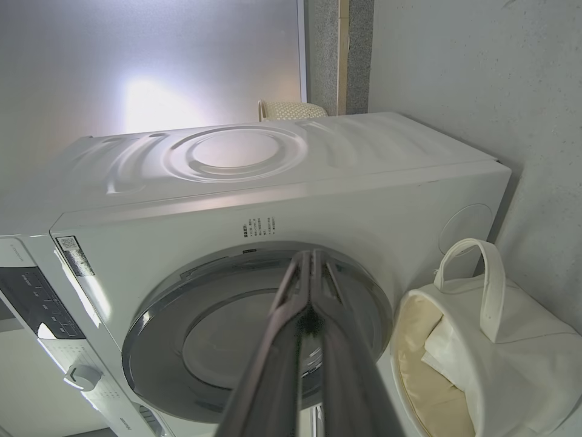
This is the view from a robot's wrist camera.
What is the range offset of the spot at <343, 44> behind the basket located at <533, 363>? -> 58.6 centimetres.
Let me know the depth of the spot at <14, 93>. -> 105.5 centimetres.
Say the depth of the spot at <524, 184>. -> 48.7 centimetres.
